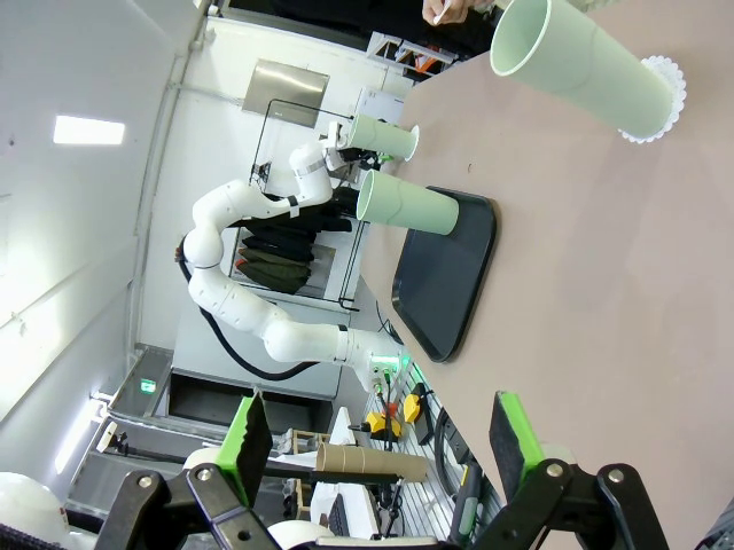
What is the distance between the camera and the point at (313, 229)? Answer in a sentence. The camera is separated from the point at (313, 229) by 430.6 cm.
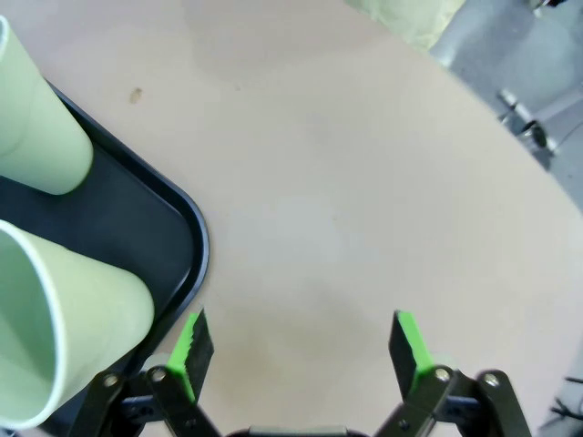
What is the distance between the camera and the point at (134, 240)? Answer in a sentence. The camera is separated from the point at (134, 240) by 24.5 cm.
